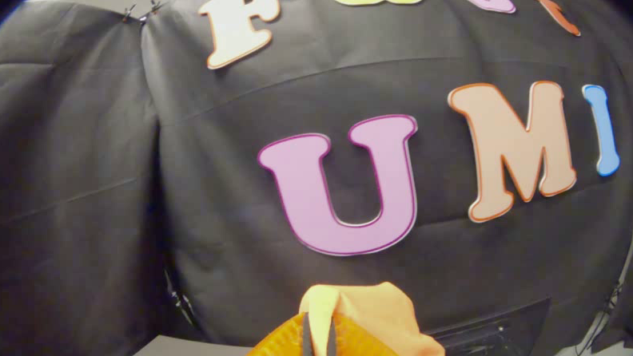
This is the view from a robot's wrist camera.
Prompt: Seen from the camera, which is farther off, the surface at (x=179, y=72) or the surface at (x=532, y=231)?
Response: surface at (x=179, y=72)

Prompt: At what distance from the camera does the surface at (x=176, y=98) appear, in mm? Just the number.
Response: 541

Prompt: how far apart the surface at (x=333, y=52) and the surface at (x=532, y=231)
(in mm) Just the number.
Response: 627

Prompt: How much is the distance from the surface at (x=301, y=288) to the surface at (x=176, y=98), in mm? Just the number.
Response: 591

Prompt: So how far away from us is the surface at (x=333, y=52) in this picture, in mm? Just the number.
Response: 476

